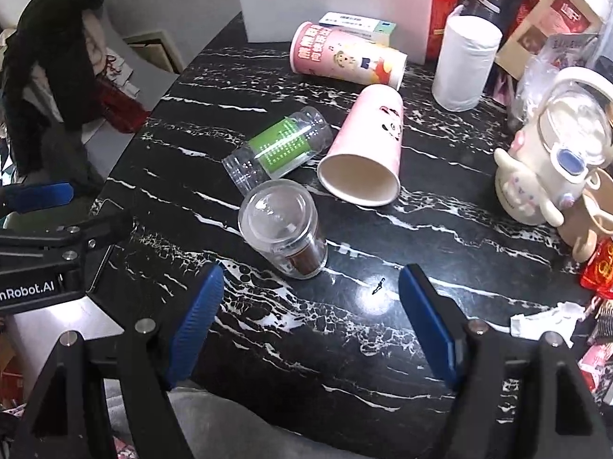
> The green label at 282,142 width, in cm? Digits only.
5.8
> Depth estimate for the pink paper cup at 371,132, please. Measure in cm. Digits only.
28.6
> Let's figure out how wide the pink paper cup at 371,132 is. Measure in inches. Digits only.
2.8
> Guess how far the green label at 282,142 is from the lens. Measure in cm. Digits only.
32.5
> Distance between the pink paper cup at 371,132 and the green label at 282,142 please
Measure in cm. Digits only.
10.2
